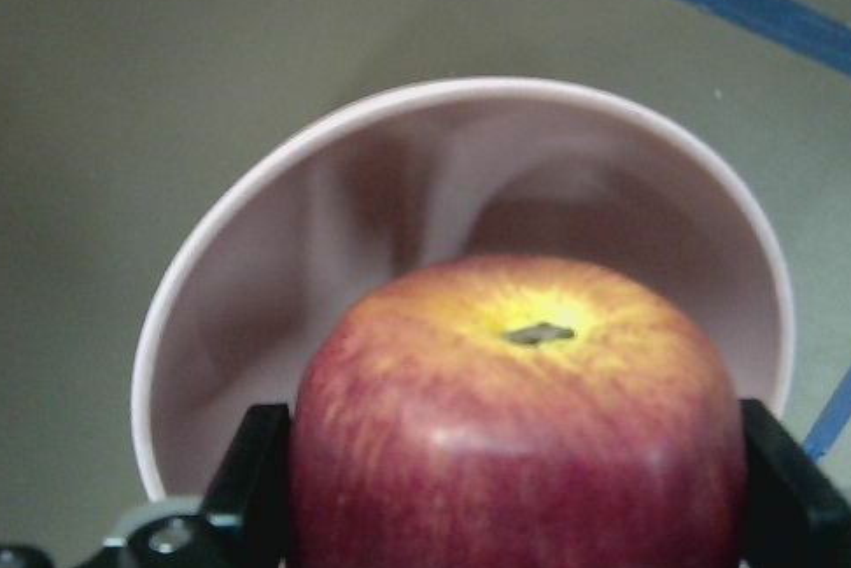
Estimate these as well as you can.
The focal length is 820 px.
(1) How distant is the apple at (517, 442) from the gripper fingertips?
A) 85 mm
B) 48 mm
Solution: B)
